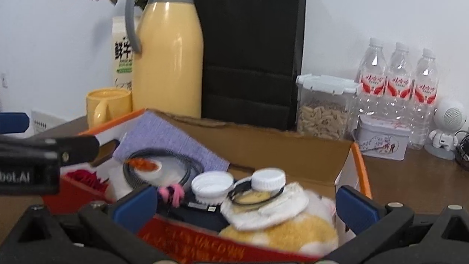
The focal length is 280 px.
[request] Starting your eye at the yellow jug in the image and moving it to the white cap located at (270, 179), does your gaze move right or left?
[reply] right
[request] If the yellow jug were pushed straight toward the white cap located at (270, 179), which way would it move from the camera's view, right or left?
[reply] right
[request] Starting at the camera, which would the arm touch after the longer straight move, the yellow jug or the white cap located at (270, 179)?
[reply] the yellow jug
